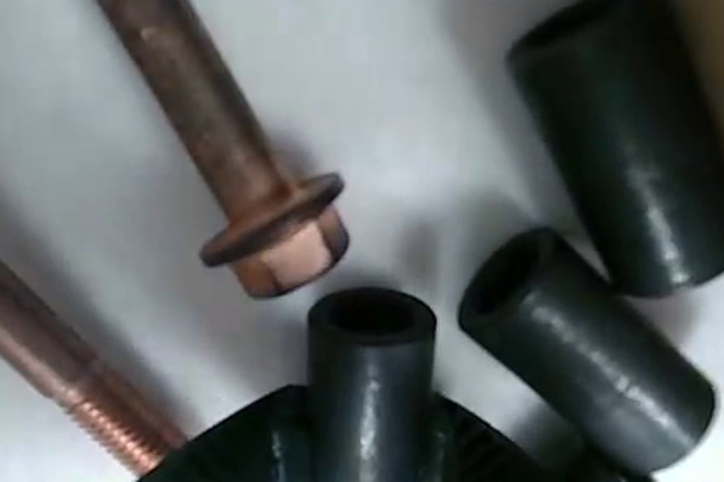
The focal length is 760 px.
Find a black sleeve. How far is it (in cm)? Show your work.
Position in the image: (373, 374)
Opposite edges: (310, 414), (429, 414)
Size in the image = 429 − 310 = 119 px
True size ≈ 1.7 cm
Depth = focal length × true size ÷ size in the image = 760 × 1.7 ÷ 119 = 10.9 cm
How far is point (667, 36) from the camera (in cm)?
8.2
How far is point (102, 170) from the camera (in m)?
0.105
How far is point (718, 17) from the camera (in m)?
0.076
